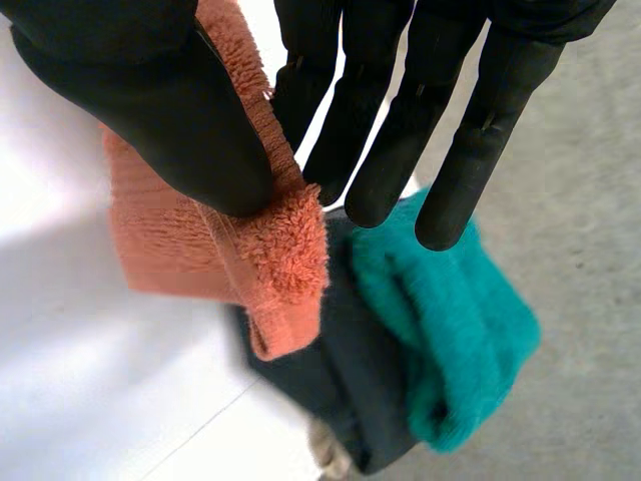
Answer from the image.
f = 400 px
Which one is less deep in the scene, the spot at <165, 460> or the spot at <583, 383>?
spot at <165, 460>
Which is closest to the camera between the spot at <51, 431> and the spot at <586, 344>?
spot at <51, 431>
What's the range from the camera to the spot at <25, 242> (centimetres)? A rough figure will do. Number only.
26
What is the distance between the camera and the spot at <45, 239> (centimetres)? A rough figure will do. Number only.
27
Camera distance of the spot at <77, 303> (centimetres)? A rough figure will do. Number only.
28
